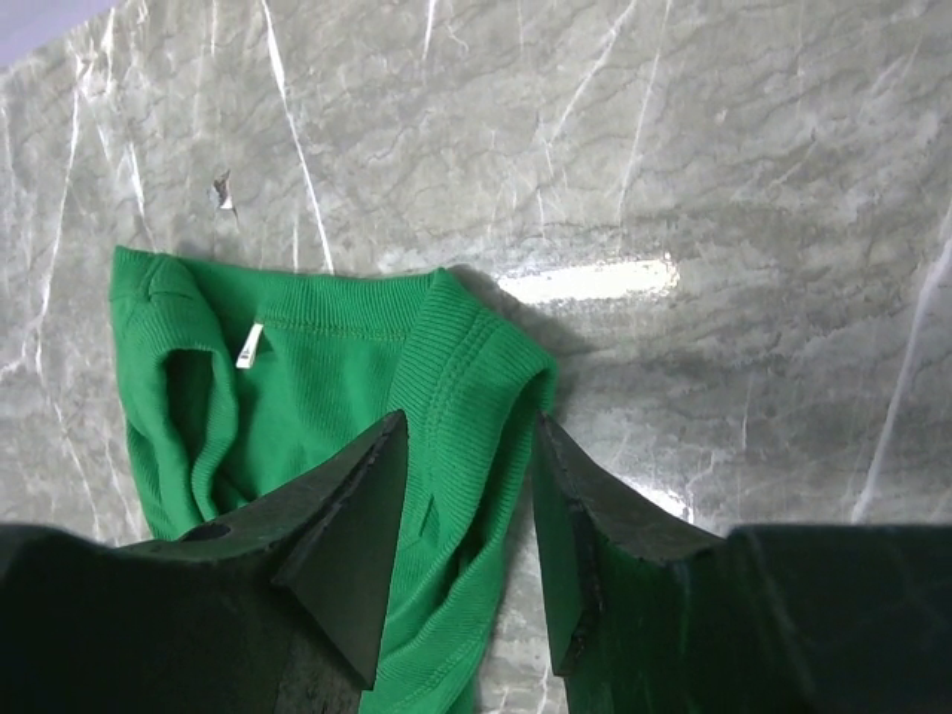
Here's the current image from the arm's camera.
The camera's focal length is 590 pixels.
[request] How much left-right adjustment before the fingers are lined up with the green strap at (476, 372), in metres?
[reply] 0.002 m right
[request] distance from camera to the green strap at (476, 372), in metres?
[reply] 0.172 m
